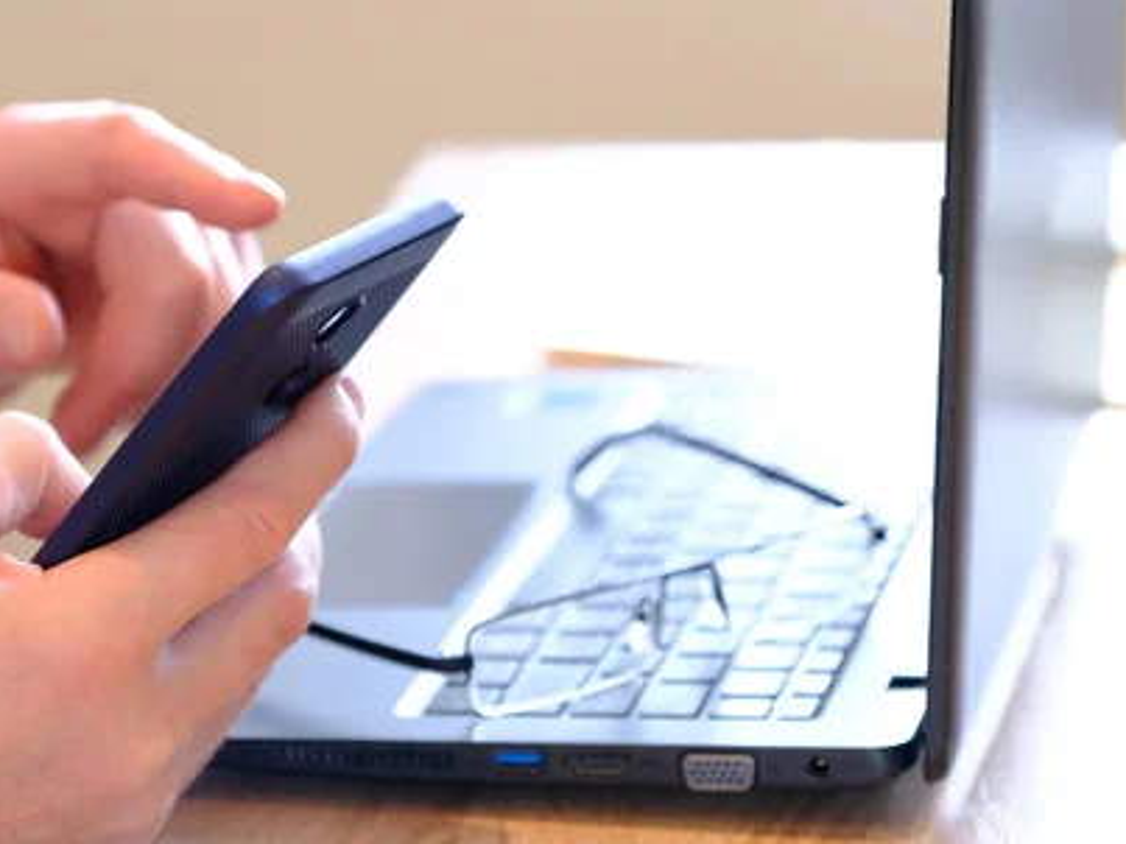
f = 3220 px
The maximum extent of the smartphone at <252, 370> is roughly 14.3 cm.
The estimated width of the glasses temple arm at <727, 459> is 0.5 cm.
